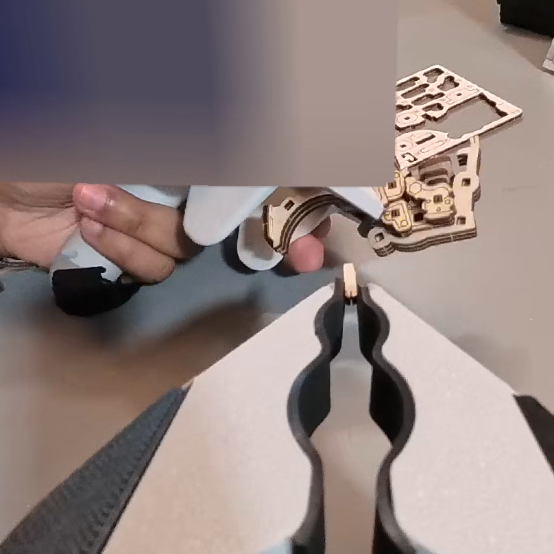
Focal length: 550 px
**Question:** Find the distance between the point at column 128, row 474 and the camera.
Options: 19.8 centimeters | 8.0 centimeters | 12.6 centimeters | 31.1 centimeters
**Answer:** 8.0 centimeters

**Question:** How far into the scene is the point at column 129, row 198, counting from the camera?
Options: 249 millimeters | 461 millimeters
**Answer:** 249 millimeters

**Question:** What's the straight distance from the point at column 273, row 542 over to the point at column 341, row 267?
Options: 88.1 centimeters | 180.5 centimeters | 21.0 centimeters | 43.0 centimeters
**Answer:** 21.0 centimeters

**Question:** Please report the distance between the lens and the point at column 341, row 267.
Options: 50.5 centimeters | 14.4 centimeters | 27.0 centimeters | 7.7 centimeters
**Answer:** 27.0 centimeters

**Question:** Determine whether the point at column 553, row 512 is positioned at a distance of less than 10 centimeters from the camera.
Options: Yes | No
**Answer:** Yes

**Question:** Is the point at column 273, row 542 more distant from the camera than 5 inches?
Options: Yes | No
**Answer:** No

